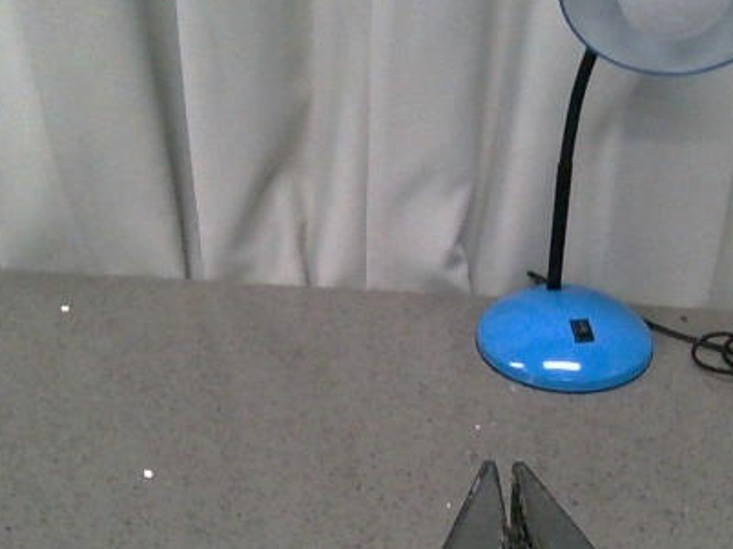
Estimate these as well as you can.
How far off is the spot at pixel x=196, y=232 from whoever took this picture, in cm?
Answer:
70.0
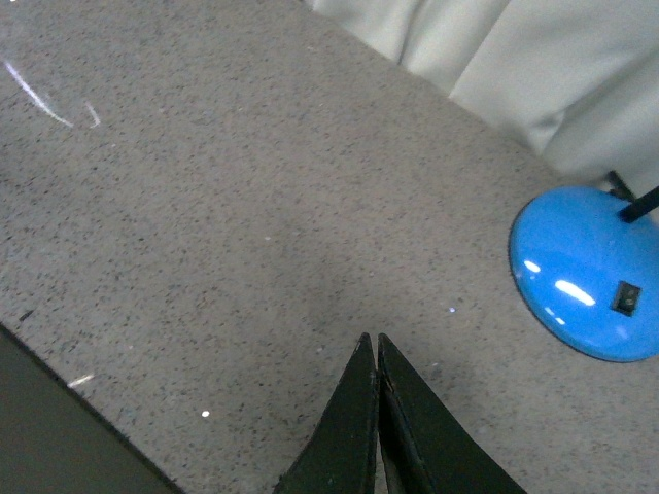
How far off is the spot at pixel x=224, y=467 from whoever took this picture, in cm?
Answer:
21.5
